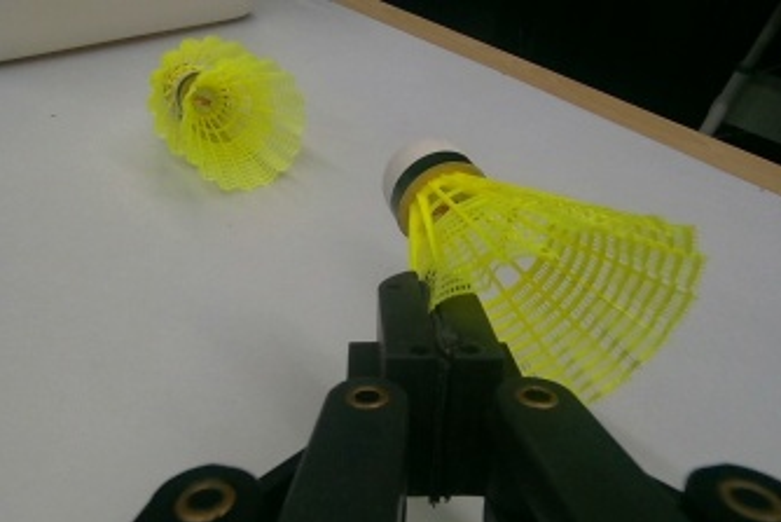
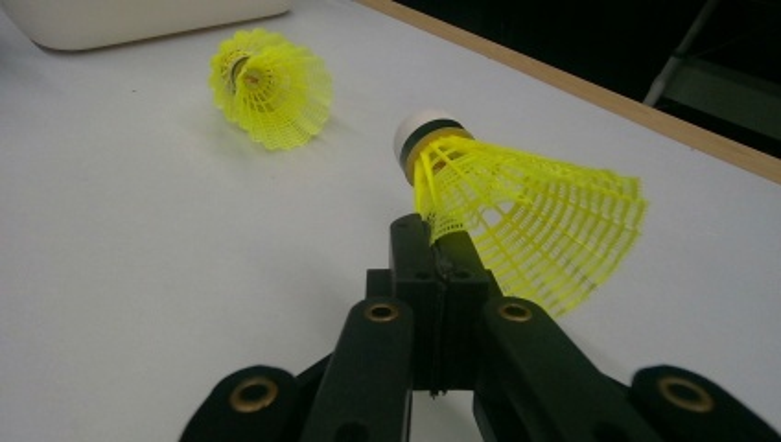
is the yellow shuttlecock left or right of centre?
left

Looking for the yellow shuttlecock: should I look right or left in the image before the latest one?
left

